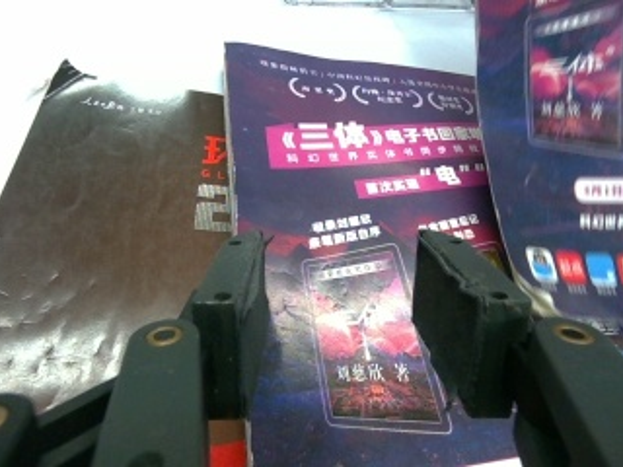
Input: Can you tell how far the spot at (76, 378) is from the camera?
A. 12.2 cm B. 59.8 cm C. 35.2 cm D. 20.7 cm
Output: A
Input: Can you tell how far the spot at (86, 86) is from the camera?
A. 7.4 cm B. 29.1 cm C. 11.7 cm D. 18.5 cm
Output: D
Input: Can you tell how far the spot at (78, 154) is from the camera?
A. 16.4 cm B. 3.8 cm C. 7.9 cm D. 1.8 cm
Output: A
